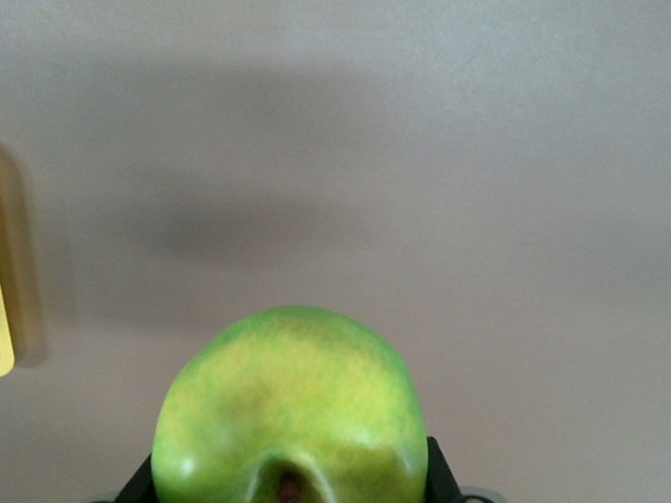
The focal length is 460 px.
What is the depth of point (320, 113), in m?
0.389
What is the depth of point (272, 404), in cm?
11.5
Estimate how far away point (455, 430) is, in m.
0.531
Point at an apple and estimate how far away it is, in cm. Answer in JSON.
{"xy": [290, 452], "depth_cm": 11.3}
